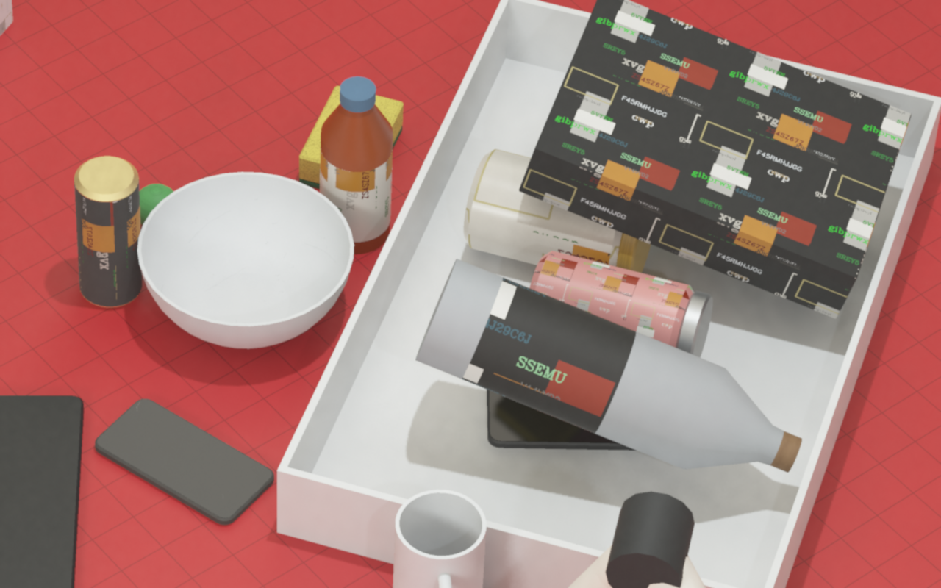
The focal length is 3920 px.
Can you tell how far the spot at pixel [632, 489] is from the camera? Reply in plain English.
Relative to the camera, the spot at pixel [632, 489] sits at a depth of 3.18 meters.
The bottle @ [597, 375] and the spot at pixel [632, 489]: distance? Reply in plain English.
The spot at pixel [632, 489] lies at a distance from the bottle @ [597, 375] of about 0.13 meters.
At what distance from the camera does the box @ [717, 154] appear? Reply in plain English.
The camera's distance to the box @ [717, 154] comes out to 3.26 meters.
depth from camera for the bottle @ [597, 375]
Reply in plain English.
The camera sees the bottle @ [597, 375] at a depth of 3.09 meters.
